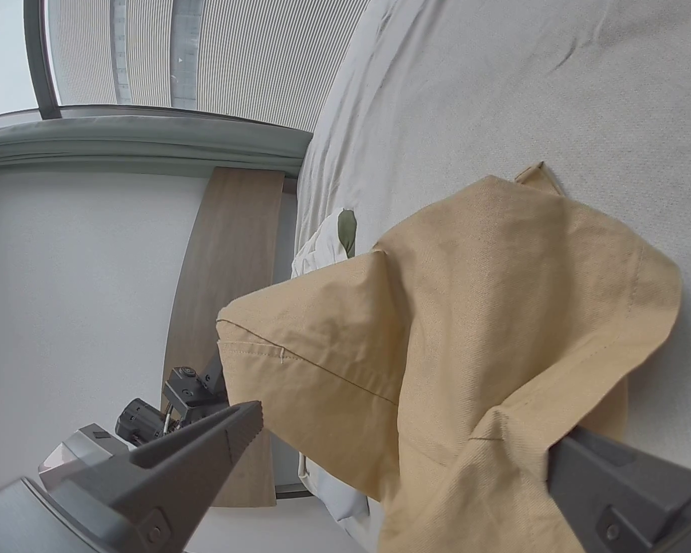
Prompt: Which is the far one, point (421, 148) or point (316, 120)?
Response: point (316, 120)

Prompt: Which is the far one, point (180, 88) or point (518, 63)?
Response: point (180, 88)

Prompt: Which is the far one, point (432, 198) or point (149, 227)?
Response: point (149, 227)

